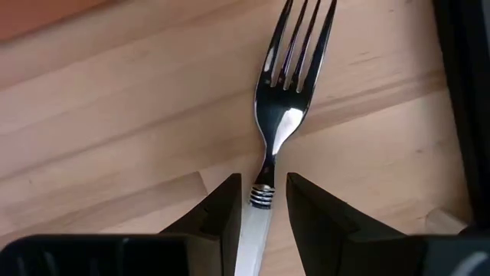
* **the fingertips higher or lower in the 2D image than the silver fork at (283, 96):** lower
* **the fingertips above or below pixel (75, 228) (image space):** above
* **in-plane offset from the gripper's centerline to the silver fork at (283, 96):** right: 0.7 cm; up: 3.5 cm
